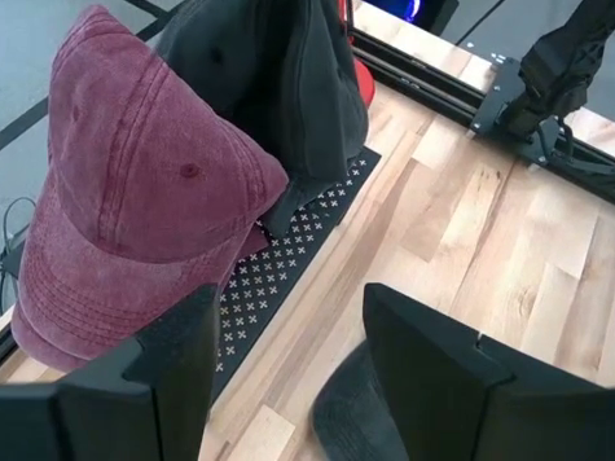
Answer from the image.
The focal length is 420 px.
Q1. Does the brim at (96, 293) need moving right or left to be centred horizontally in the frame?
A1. right

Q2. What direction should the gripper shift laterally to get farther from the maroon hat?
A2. right

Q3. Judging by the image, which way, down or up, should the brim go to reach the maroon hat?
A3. up

